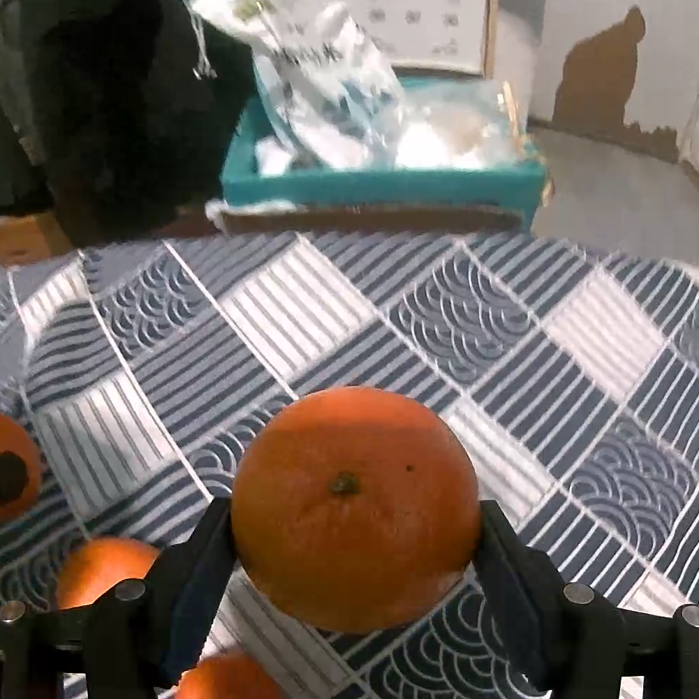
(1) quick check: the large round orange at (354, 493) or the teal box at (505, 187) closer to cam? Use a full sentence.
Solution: For the large round orange at (354, 493) versus the teal box at (505, 187), closer to the camera is the large round orange.
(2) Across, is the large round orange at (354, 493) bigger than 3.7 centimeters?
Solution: Yes
